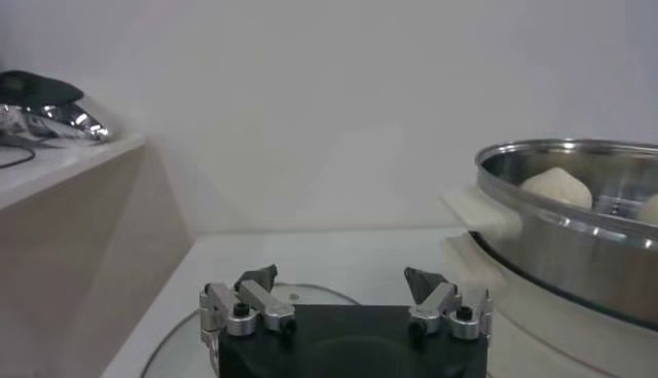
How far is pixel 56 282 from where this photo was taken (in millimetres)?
721

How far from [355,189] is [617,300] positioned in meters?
0.464

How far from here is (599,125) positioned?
62.7 centimetres

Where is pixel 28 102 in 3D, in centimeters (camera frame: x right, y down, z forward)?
(-46.2, -13.5, 51.2)

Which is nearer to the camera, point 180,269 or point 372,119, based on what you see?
point 180,269

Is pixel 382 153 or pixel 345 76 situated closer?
pixel 345 76

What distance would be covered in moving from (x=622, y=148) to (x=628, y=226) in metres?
0.266

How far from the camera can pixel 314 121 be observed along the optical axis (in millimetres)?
617

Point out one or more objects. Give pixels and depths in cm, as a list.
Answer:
- cover (308, 297): 48.6 cm
- steamer (576, 222): 23.8 cm

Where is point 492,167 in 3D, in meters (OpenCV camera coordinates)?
(0.190, -0.026, 0.394)

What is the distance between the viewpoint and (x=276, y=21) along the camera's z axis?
1.827 feet

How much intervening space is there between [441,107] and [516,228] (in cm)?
38.4

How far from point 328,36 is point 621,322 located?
0.526 meters

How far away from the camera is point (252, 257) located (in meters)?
0.594

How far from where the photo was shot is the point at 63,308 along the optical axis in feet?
2.442

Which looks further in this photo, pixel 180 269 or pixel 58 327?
pixel 58 327

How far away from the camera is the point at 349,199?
0.670 metres

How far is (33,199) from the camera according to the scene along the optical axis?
0.650 meters
